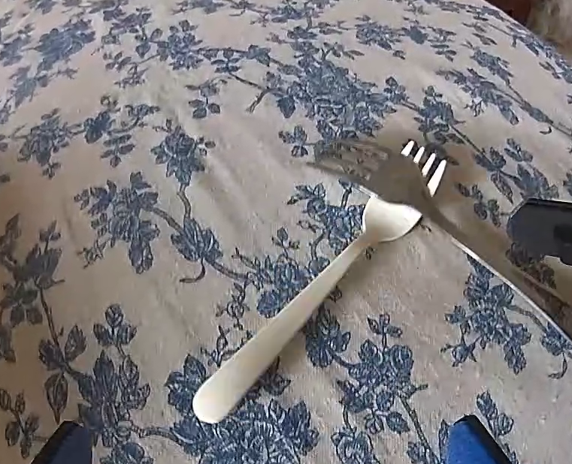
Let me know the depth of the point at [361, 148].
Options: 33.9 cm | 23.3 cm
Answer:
23.3 cm
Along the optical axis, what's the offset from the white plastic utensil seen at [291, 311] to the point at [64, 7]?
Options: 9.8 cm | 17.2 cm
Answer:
17.2 cm
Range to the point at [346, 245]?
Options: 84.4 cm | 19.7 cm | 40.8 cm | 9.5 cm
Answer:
19.7 cm
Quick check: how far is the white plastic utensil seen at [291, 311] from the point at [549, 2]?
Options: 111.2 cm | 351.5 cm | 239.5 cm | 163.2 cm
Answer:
163.2 cm
